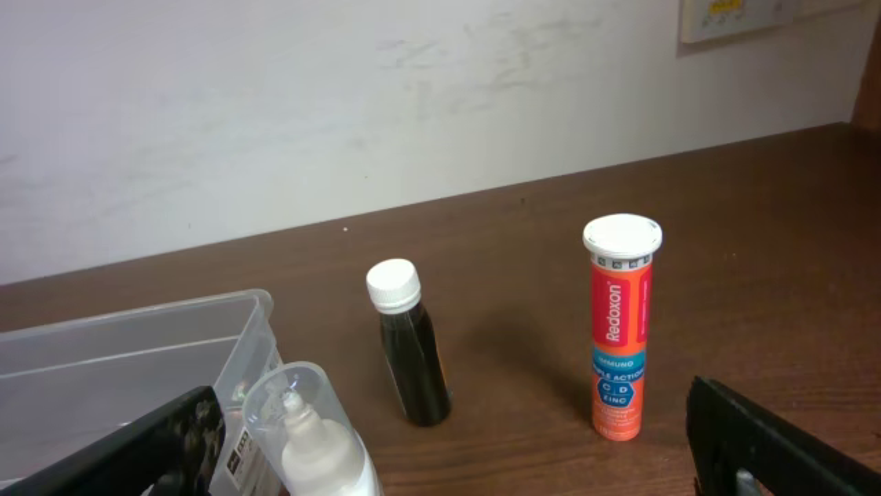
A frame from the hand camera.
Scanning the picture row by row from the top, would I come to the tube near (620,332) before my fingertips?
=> yes
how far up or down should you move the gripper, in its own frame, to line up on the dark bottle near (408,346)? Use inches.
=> down 3.7 in
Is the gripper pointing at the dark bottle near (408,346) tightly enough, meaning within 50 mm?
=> no
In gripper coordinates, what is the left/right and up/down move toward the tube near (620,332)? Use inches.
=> right 3.6 in, down 2.4 in
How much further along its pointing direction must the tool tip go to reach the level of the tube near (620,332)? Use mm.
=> approximately 113 mm
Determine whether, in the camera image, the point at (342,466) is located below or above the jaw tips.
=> below
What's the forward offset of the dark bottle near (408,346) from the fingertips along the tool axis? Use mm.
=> approximately 147 mm
